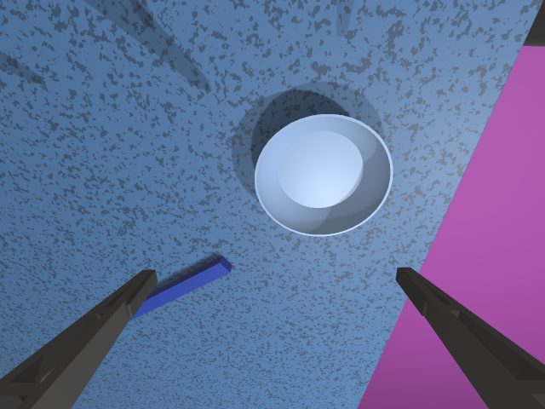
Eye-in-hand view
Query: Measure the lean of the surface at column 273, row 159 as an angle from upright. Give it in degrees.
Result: 46
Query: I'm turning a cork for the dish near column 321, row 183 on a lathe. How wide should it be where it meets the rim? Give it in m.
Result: 0.102
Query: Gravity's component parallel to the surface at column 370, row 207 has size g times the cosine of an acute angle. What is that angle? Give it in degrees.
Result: 30
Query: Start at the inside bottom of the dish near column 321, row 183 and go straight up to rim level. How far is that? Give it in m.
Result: 0.020
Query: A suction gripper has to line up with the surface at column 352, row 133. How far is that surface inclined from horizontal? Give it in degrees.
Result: 45
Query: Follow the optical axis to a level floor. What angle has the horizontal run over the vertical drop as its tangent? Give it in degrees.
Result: 33
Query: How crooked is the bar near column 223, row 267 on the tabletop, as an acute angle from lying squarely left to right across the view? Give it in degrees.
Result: 36
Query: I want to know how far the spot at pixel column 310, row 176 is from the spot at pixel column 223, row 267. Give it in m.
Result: 0.138
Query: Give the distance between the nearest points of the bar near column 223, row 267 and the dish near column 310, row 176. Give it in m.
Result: 0.091
